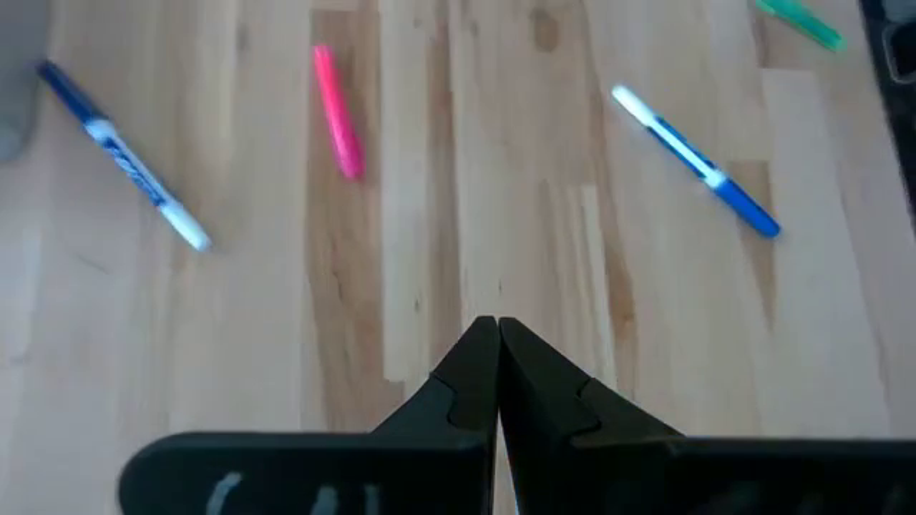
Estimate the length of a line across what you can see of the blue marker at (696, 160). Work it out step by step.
True size ~ 13.9 cm
Edges: (616, 85), (776, 235)
Size in pixels = sqrt((776 - 616)**2 + (235 - 85)**2) = 219 px
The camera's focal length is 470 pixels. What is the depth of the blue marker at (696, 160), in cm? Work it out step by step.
Depth = focal length * true size / size in pixels = 470 * 13.9 / 219 = 29.8 cm
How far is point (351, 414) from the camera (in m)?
0.244
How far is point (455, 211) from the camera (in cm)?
27.5
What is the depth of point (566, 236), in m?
0.281
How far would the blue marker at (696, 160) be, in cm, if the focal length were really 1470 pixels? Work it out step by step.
Depth = focal length * true size / size in pixels = 1470 * 13.9 / 219 = 93.3 cm
